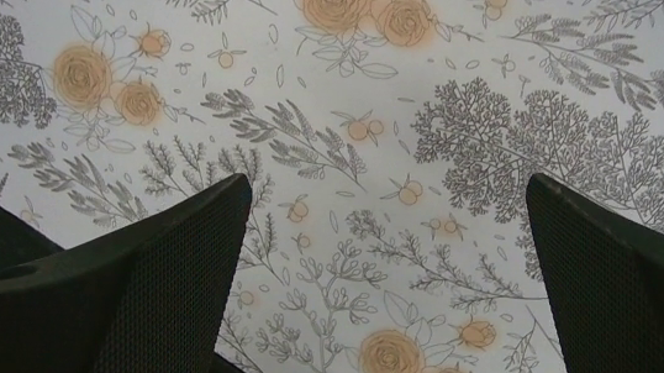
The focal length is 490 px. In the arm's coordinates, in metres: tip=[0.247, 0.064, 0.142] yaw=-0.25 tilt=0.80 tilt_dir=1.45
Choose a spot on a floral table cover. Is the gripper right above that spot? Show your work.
Floral table cover: at (381, 17)
Going straight down, the gripper lands at: (420, 137)
Offset right in the picture ≈ -0.021 m
Offset up in the picture ≈ 0.068 m
Picture right, in the arm's axes = (cos(yaw), sin(yaw)) = (cos(-0.25), sin(-0.25)) = (0.969, -0.247)
Picture up, in the arm's axes = (-sin(yaw), cos(yaw)) = (0.247, 0.969)
Move = offset right · picture right + offset up · picture up = -0.021 · (0.969, -0.247) + 0.068 · (0.247, 0.969) = (-0.004, 0.071) m
Target = tip + move = (0.247, 0.064) + (-0.004, 0.071) = (0.243, 0.135) m
Distance to move = √((-0.004)² + 0.071²) = 0.071 m
Lined up (within 0.02 m)? 0.071 ≥ 0.02, so no
